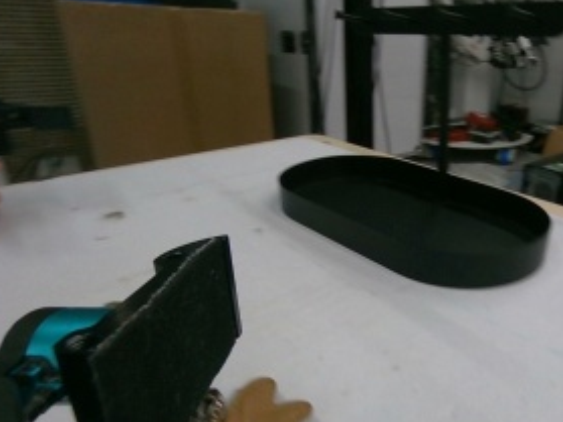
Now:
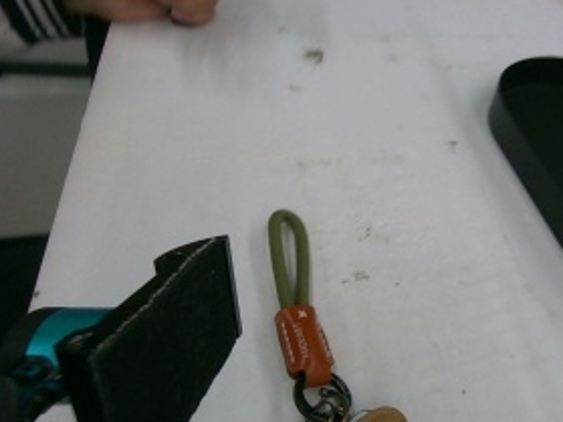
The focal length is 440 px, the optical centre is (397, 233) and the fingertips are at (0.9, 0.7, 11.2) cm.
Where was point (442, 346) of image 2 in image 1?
[293, 338]
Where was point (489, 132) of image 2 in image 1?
[286, 216]
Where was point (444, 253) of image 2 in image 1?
[274, 288]
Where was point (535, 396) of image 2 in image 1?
[378, 339]
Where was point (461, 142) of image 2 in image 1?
[264, 227]
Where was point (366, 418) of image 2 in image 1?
[239, 394]
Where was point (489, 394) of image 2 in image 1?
[341, 351]
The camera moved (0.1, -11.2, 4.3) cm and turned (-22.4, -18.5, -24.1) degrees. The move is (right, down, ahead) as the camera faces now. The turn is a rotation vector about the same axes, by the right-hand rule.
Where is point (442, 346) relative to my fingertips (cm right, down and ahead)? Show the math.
Same point in image 1: (293, 338)
Lens distortion: small
Corrected for the turn = (293, 338) rotated by (22.4, 18.5, 24.1) degrees = (438, 146)
Disparity in y = 146 − 346 = -200 px
Pixels from centre = 146 − 233 = -87 px
Depth = (focal length × move down − pixels from centre × move ahead) ÷ disparity = (440 × (-11.2) − (-87) × 4.3) ÷ (-200) = (-4928 − (-374.1)) ÷ (-200) = -4553.9 ÷ (-200) = 22.8 cm
Right of the camera = (x − centre x) × depth ÷ focal length = (442 − 397) × 22.8 ÷ 440 = 2.3 cm
Down from the camera = (y − centre y) × depth ÷ focal length = (346 − 233) × 22.8 ÷ 440 = 5.9 cm
Offset = (right, down, depth) − fingertips = (2.3, 5.9, 22.8) − (0.9, 0.7, 11.2) = (1.4, 5.2, 11.6) cm
Would closing now pinch that exact spot? no
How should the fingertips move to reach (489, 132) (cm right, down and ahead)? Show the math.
Same point in image 1: (286, 216)
Lens distortion: small
Corrected for the turn = (286, 216) rotated by (22.4, 18.5, 24.1) degrees = (481, 19)
Disparity in y = 19 − 132 = -113 px
Pixels from centre = 19 − 233 = -214 px
Depth = (focal length × move down − pixels from centre × move ahead) ÷ disparity = (440 × (-11.2) − (-214) × 4.3) ÷ (-113) = (-4928 − (-920.2)) ÷ (-113) = -4007.8 ÷ (-113) = 35.5 cm
Right of the camera = (x − centre x) × depth ÷ focal length = (489 − 397) × 35.5 ÷ 440 = 7.4 cm
Down from the camera = (y − centre y) × depth ÷ focal length = (132 − 233) × 35.5 ÷ 440 = -8.1 cm
Offset = (right, down, depth) − fingertips = (7.4, -8.1, 35.5) − (0.9, 0.7, 11.2) = (6.5, -8.8, 24.3) cm
Would closing now pinch that exact spot? no
